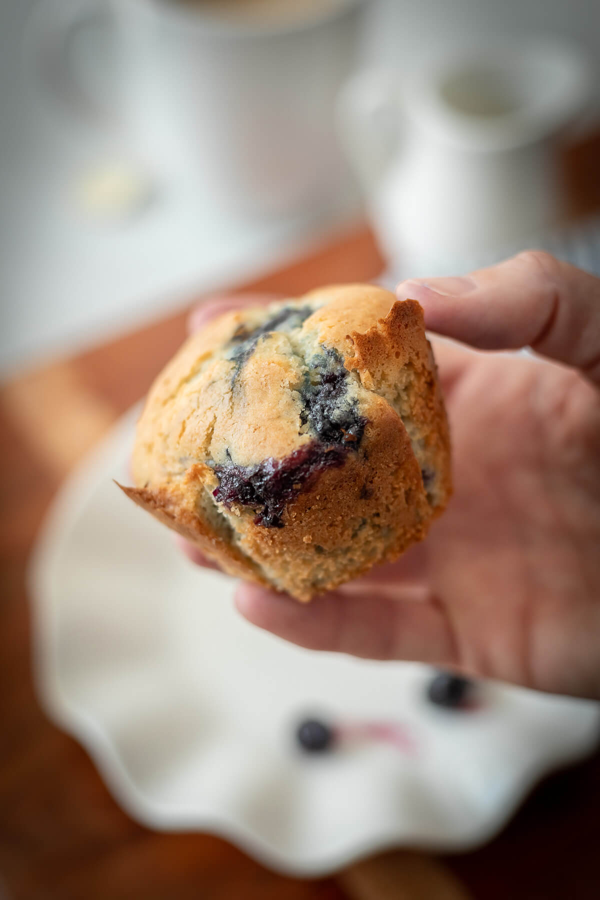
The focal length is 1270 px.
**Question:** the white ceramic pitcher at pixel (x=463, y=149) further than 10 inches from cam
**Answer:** Yes

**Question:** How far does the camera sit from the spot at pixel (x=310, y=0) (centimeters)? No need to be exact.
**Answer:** 48 centimeters

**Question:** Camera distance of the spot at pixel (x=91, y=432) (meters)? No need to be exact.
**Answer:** 0.45 meters

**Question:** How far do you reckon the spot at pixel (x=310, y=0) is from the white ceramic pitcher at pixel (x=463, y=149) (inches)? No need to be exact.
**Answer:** 4 inches

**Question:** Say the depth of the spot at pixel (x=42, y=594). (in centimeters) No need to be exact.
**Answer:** 39 centimeters

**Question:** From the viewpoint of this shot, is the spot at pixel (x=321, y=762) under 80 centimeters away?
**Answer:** Yes

